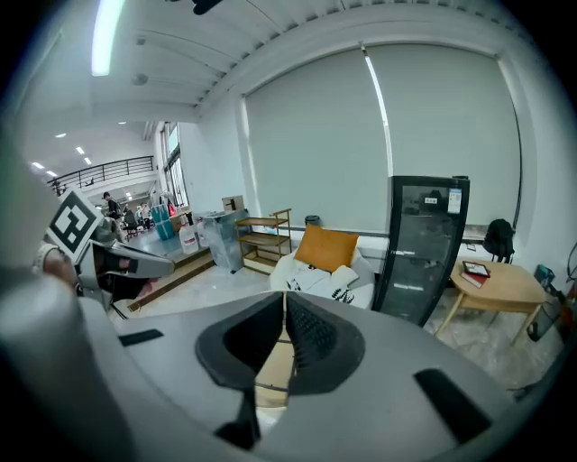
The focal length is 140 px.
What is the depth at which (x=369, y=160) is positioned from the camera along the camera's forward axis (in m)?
1.122

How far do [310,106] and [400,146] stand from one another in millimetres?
1019

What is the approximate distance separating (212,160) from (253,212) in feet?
4.133

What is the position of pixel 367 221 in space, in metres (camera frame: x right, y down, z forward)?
(0.844, -0.067, 1.321)

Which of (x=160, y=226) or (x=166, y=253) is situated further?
(x=160, y=226)

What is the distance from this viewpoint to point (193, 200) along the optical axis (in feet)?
9.628

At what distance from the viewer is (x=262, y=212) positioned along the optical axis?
206.8 cm

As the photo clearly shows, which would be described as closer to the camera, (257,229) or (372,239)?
(372,239)

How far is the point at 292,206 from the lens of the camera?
1749mm

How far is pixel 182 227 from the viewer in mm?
1922

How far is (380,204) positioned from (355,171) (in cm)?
41.2

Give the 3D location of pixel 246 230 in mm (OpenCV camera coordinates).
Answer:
(-581, 38, 1880)

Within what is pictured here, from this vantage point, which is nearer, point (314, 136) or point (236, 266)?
point (314, 136)

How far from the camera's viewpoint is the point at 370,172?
3.796 ft

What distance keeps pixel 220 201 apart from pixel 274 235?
1.324 metres

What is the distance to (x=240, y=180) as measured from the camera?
1844mm

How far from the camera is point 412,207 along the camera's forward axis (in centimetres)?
49.0

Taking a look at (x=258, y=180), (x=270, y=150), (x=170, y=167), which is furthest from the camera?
(x=170, y=167)

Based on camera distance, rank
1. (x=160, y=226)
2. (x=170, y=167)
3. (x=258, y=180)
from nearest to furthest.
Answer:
(x=258, y=180), (x=160, y=226), (x=170, y=167)

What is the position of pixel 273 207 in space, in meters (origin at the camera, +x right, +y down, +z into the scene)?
(-0.200, -0.284, 1.925)

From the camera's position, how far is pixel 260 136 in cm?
164.1

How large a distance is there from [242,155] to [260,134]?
38.0 centimetres

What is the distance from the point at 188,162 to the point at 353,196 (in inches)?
135.86
